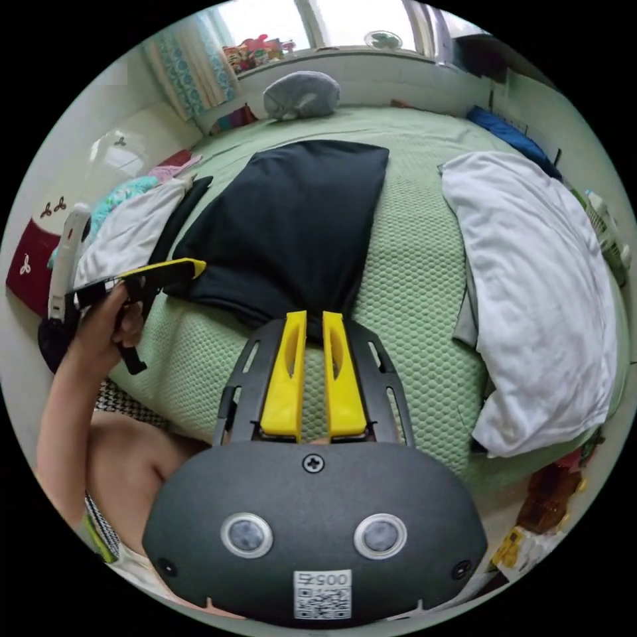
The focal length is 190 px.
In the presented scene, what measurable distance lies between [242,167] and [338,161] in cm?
28.9

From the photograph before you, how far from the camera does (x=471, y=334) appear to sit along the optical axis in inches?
5.04

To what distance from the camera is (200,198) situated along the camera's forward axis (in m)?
0.330

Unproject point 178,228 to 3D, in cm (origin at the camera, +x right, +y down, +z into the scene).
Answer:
(-30.0, -19.6, 29.2)

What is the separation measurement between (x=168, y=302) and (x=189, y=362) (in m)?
0.127

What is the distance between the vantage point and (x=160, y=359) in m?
0.213

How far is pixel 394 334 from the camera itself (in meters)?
0.155

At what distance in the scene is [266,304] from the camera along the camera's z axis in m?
0.183

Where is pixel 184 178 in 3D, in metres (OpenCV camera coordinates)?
(-0.323, -0.338, 0.284)

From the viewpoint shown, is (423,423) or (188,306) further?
(188,306)

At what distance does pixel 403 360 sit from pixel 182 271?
0.271 meters

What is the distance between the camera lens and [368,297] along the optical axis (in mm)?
173

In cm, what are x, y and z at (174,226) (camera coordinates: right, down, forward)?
(-30.3, -19.7, 28.2)

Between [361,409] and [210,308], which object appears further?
[210,308]

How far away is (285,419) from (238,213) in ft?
0.864

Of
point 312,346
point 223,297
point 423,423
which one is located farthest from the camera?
point 223,297

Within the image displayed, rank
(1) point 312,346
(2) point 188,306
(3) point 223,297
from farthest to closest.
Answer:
(2) point 188,306, (3) point 223,297, (1) point 312,346

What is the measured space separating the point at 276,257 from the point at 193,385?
17.9 cm

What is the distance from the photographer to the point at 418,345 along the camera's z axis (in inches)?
5.74

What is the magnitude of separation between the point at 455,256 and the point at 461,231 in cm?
4.3

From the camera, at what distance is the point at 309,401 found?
15.3 cm

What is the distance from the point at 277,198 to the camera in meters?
0.218

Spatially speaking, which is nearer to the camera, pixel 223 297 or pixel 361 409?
pixel 361 409
